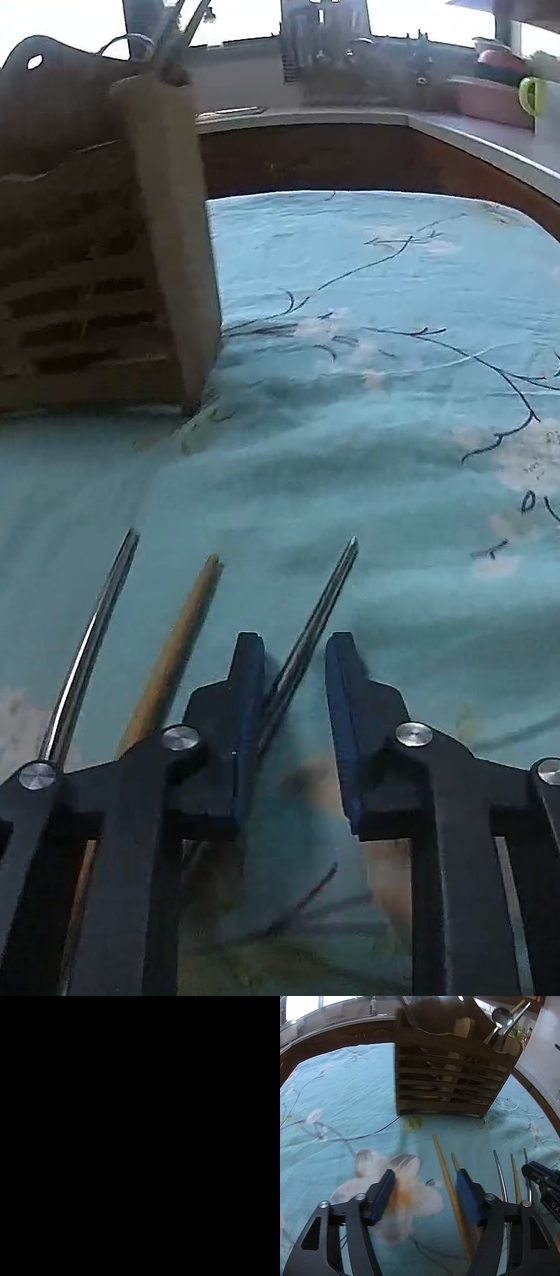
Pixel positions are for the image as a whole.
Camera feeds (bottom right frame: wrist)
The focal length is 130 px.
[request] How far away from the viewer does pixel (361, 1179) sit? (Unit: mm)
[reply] 126 mm.
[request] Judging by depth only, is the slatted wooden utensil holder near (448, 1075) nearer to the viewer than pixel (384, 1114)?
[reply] Yes.
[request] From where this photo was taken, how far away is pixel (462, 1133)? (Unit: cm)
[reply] 17.7 cm.
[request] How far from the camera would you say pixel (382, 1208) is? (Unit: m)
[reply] 0.079 m.
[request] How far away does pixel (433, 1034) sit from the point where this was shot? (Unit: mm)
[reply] 97 mm.
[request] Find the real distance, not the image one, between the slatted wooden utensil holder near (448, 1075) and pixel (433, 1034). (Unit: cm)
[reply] 5.3 cm.
